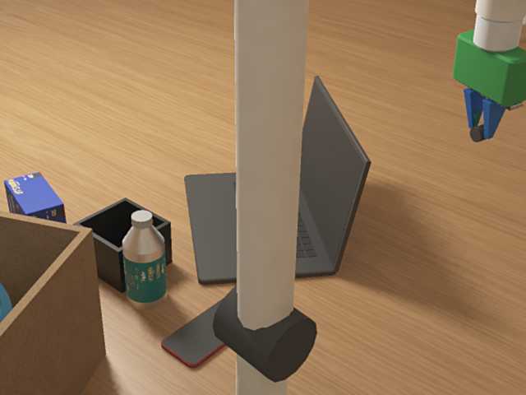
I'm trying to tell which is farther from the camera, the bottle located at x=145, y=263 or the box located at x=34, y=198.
Of the bottle located at x=145, y=263 and the box located at x=34, y=198, the one farther from the camera is the box.
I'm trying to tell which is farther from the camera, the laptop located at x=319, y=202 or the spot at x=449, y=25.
Of the laptop located at x=319, y=202 and the spot at x=449, y=25, the one farther from the camera is the spot at x=449, y=25.
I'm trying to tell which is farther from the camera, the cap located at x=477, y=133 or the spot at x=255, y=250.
Of the cap located at x=477, y=133 and the spot at x=255, y=250, the one farther from the camera is the cap located at x=477, y=133.
